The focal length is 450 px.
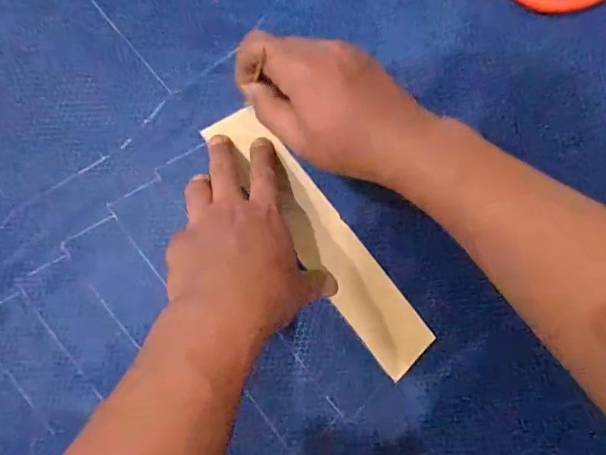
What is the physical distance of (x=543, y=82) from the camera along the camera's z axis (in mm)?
361

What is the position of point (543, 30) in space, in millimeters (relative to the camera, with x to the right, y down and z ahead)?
(191, -156, 353)

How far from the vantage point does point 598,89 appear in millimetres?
359

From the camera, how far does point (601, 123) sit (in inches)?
14.27

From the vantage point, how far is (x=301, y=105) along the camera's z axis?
26.9 cm

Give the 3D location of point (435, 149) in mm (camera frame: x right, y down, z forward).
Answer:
(74, -43, 250)

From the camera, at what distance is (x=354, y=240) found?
35.3 cm

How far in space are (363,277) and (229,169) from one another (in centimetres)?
13.2

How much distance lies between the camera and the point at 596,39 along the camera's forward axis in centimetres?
35.1

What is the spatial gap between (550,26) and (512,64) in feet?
0.13

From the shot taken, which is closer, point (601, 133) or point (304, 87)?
point (304, 87)

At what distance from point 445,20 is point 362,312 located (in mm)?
248

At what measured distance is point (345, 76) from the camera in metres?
0.26

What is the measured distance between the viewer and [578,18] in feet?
1.14

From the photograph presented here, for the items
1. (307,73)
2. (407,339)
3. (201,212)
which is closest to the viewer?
(307,73)

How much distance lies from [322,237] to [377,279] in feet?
0.18

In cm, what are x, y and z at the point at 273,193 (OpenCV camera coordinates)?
(-2.1, -2.3, 30.9)

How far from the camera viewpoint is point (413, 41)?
0.37m

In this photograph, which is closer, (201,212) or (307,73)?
(307,73)

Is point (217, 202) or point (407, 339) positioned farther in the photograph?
point (407, 339)

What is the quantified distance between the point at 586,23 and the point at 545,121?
0.259 feet

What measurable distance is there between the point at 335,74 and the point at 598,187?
257 millimetres

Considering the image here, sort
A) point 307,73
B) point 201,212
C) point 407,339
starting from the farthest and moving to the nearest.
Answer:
point 407,339, point 201,212, point 307,73
